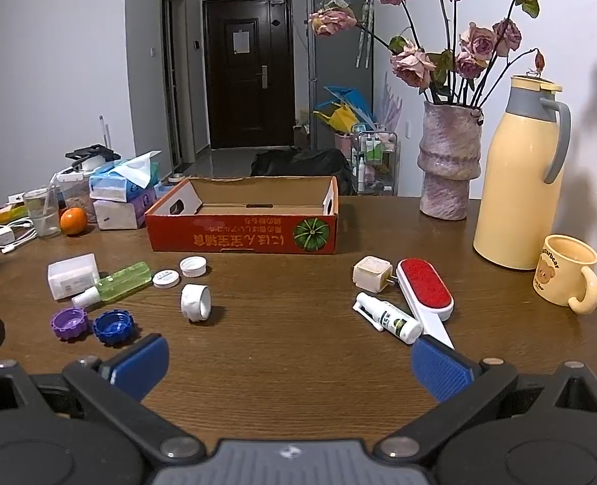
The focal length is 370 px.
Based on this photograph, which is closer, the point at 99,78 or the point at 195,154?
the point at 99,78

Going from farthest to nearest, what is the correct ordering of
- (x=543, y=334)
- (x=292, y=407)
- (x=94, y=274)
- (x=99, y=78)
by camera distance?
(x=99, y=78) > (x=94, y=274) > (x=543, y=334) > (x=292, y=407)

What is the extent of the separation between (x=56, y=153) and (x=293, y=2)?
3.37 m

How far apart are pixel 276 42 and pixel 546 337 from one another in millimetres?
4831

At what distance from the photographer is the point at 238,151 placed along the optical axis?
4775 mm

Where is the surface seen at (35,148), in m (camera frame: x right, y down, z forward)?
(-2.366, -0.863, 2.706)

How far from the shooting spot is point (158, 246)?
629 mm

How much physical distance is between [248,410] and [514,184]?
49.1cm

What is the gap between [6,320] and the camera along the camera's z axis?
1.426 ft

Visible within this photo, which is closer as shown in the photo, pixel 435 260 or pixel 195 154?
pixel 435 260

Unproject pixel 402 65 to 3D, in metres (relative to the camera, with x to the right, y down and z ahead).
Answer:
(0.162, -0.275, 0.522)

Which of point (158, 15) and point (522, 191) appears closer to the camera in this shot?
point (522, 191)

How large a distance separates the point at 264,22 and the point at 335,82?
81.11 inches

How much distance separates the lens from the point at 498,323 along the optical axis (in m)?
0.43

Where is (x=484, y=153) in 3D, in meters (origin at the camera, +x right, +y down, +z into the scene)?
(0.591, -0.283, 1.064)

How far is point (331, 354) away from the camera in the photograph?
0.40 m

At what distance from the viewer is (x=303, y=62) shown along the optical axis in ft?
14.66

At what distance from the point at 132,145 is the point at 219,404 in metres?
2.91

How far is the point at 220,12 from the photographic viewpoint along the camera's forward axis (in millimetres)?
4147

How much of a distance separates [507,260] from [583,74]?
0.42 m

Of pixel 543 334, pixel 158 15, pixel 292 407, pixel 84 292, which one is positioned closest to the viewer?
pixel 292 407

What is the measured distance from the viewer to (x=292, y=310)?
477 millimetres

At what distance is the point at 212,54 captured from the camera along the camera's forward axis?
14.452ft
